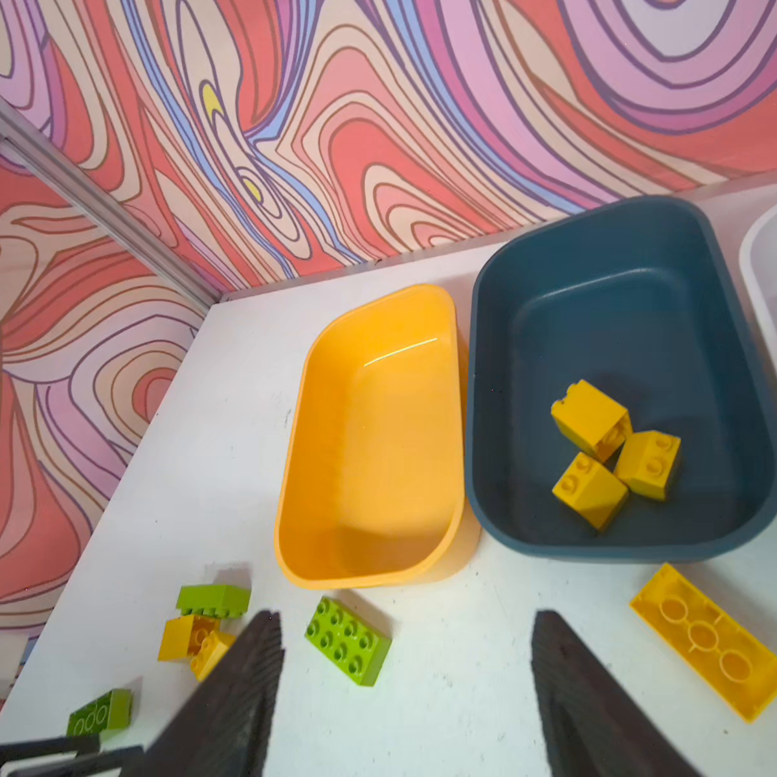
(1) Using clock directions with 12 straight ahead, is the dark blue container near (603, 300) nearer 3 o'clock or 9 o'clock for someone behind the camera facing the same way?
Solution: 3 o'clock
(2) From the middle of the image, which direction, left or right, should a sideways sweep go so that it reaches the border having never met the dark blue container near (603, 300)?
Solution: Left
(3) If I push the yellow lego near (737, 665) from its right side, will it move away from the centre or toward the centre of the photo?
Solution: Toward the centre
